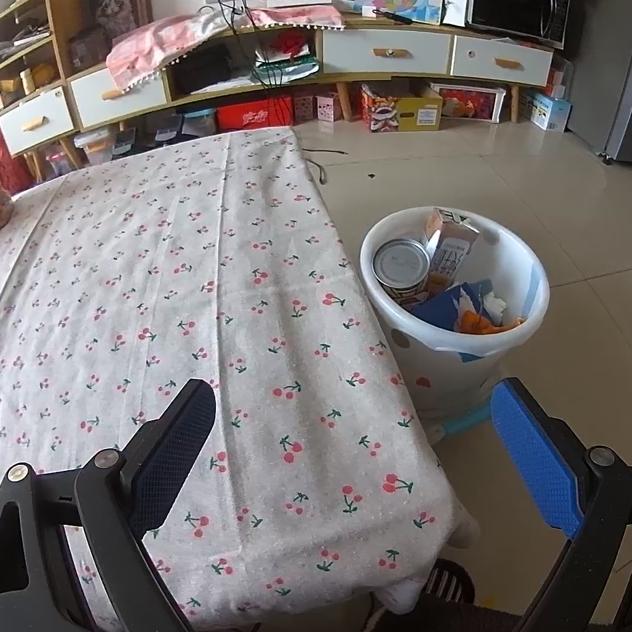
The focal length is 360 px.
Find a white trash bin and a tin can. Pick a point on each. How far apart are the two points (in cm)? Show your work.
White trash bin: at (448, 371), depth ≈ 32.3 cm
Tin can: at (402, 262), depth ≈ 31.9 cm
Difference across the image ≈ 11.0 cm
Depth difference = 32.3 - 31.9 = 0.4 cm
Total distance = √(difference across the image² + depth difference²) = √(11.0² + 0.4²) = 11.0 cm
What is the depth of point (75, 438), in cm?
19.0
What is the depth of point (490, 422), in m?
0.53
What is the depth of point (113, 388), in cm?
22.3
